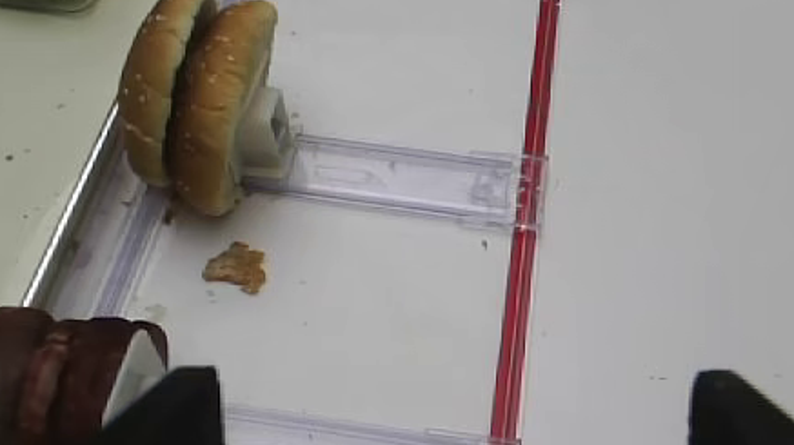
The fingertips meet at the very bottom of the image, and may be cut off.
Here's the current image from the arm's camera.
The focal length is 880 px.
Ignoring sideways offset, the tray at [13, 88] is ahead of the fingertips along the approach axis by 311 mm.
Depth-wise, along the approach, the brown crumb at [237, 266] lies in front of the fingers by 238 mm.
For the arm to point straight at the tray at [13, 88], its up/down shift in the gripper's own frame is 35 mm down.
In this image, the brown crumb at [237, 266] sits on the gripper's left.
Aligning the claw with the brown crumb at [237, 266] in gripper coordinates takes 91 mm left and 93 mm down.
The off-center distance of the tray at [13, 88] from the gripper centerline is 207 mm left.
